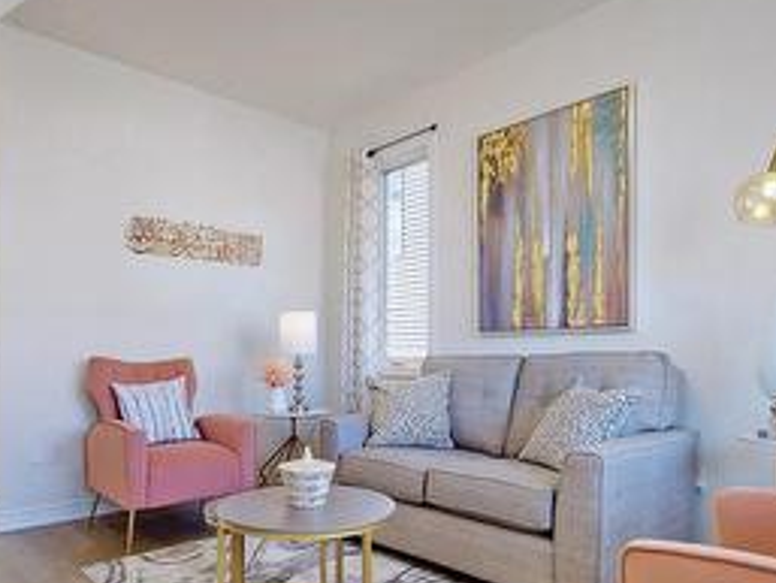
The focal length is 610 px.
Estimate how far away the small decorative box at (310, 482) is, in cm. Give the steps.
Opposite edges: (305, 447), (305, 508)
Actual size ≈ 20.2 cm
Size in pixels = 508 - 447 = 61 px
Distance = focal length × actual size / size in pixels = 610 × 20.2 / 61 = 202.0 cm
